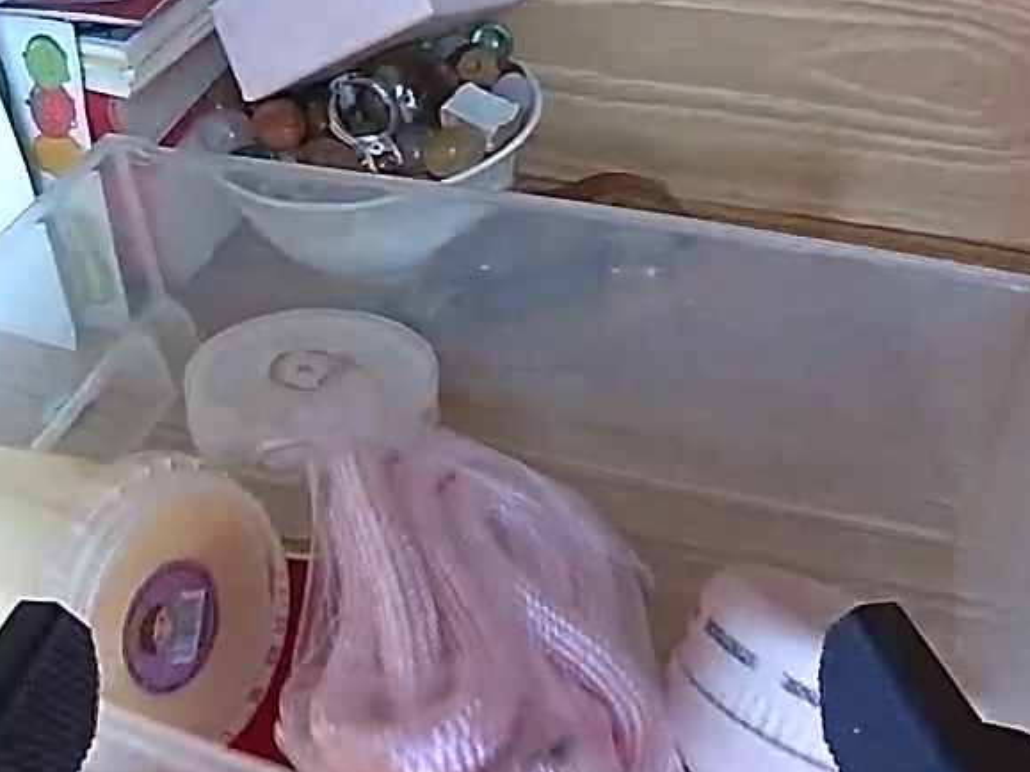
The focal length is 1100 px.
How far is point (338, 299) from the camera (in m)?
0.315
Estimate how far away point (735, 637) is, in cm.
18.1
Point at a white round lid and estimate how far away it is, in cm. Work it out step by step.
Position in the image: (276, 386)
Opposite edges: (191, 433), (423, 338)
Span in pixels = √((423 − 191)² + (433 − 338)²) = 251 px
Real span ≈ 6.5 cm
Depth = focal length × real span ÷ span in pixels = 1100 × 6.5 ÷ 251 = 28.5 cm
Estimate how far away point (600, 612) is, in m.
0.216
